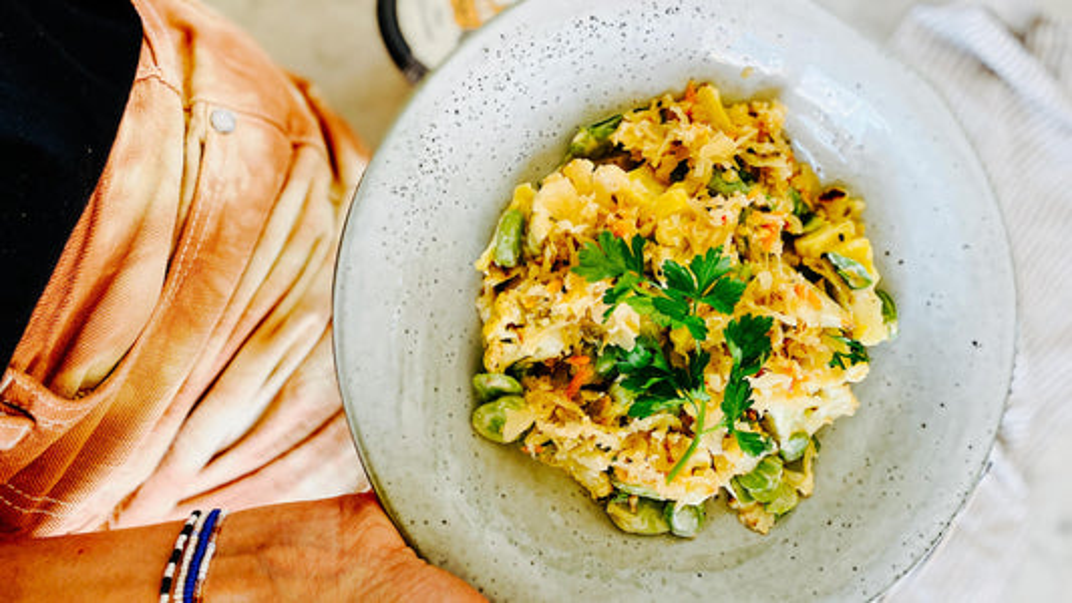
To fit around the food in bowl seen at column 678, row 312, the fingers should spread 15 centimetres.
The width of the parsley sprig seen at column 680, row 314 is 5 centimetres.
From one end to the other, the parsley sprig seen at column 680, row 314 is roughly 9 centimetres.
